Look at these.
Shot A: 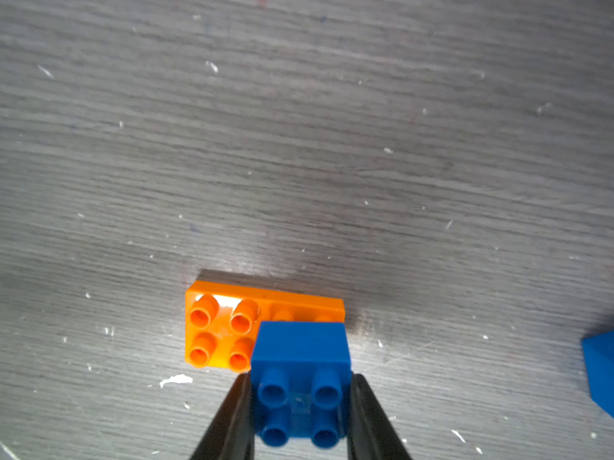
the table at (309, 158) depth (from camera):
4.0 inches
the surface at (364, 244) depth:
4.2 inches
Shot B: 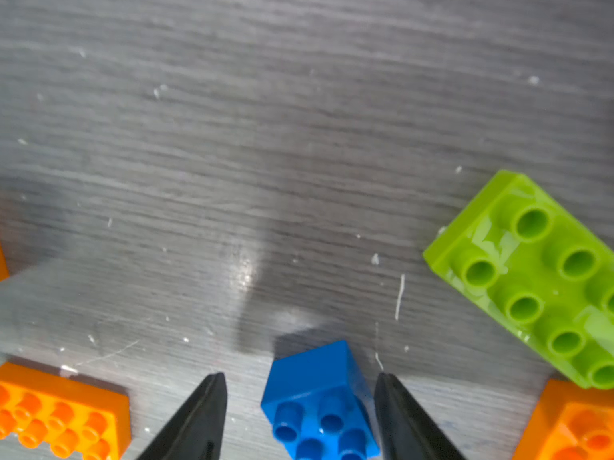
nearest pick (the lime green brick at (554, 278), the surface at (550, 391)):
the lime green brick at (554, 278)
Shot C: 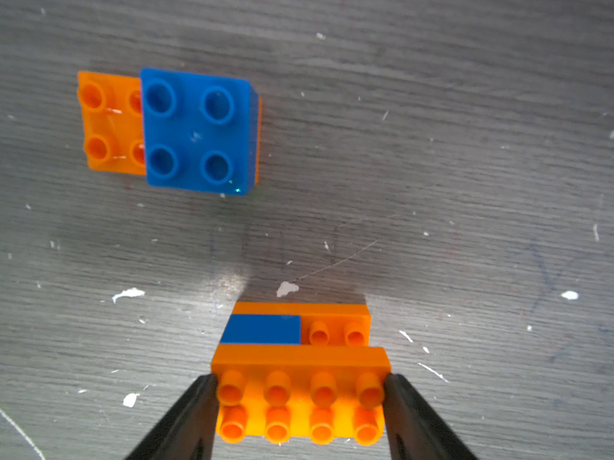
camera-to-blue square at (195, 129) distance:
3.2 inches
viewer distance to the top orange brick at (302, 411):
3.6 inches
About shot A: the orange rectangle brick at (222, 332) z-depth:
4.3 inches
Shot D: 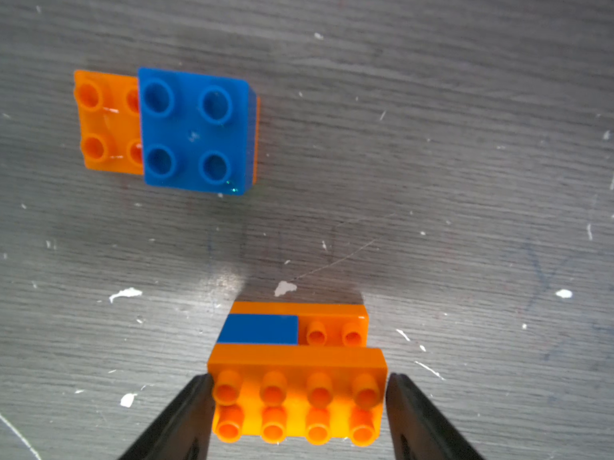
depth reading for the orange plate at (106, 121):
3.8 inches
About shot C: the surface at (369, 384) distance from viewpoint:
3.4 inches
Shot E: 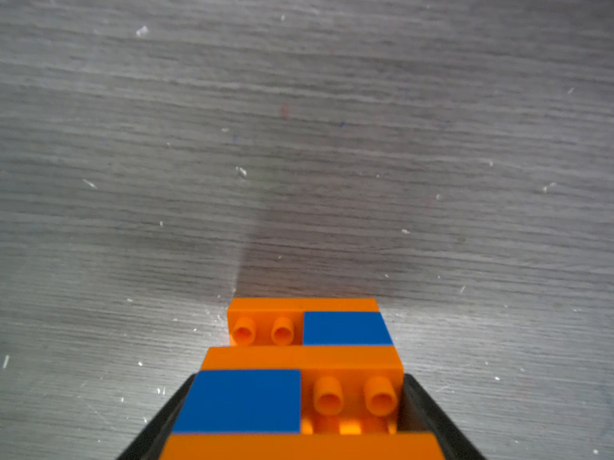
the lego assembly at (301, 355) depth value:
3.2 inches
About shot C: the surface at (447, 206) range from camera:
4.5 inches
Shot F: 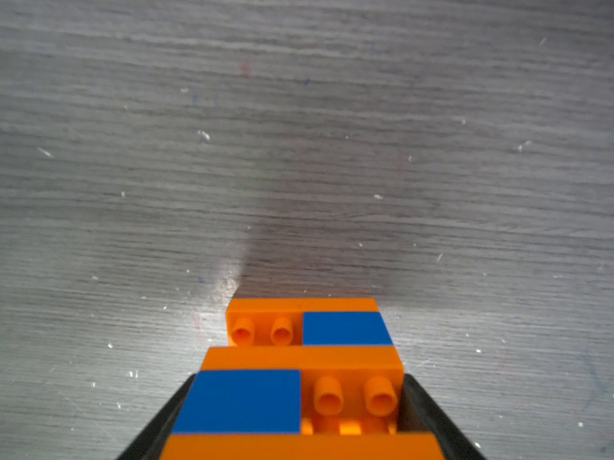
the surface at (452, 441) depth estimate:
2.4 inches
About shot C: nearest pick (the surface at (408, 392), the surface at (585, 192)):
the surface at (408, 392)
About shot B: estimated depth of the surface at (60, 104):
3.4 inches
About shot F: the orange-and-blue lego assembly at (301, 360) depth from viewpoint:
3.2 inches
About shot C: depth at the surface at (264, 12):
3.8 inches
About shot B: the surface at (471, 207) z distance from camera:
2.9 inches
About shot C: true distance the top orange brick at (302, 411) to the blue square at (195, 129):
3.6 inches
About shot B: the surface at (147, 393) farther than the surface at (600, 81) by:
2.4 inches
